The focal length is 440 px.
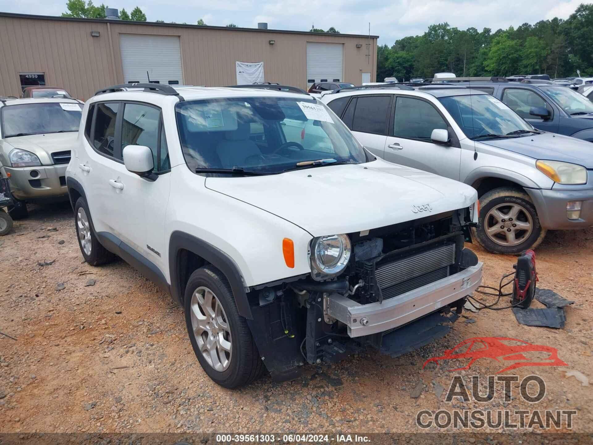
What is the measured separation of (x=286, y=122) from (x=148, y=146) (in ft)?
3.76

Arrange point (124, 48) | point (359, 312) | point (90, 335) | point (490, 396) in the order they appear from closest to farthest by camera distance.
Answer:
point (359, 312) < point (490, 396) < point (90, 335) < point (124, 48)

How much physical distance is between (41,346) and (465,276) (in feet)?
11.0

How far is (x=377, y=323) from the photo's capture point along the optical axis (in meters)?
2.50

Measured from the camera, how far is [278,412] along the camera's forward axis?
9.20 ft

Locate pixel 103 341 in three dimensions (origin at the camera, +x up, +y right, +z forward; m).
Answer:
(-0.99, -1.61, 3.67)

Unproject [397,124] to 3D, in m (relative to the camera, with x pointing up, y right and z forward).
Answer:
(1.39, 1.43, 6.28)

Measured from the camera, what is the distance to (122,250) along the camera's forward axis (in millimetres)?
4086

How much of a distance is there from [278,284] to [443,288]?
1.08 metres

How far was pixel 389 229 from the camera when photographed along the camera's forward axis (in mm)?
2723

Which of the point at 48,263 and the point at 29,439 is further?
the point at 48,263

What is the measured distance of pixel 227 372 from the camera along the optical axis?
9.37ft

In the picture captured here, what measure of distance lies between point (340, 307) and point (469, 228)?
4.70ft

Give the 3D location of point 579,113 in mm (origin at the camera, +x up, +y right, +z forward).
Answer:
(1976, 5129, 8008)

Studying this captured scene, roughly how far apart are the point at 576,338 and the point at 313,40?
26559 mm

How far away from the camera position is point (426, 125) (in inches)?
233

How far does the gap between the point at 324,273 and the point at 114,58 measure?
22570mm

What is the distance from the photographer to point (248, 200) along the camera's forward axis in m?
2.72

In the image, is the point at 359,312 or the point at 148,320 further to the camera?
the point at 148,320

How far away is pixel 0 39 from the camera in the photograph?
62.3 feet

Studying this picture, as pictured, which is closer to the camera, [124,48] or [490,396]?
[490,396]

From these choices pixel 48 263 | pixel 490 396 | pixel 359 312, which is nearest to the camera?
pixel 359 312

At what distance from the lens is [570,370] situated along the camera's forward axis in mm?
3146
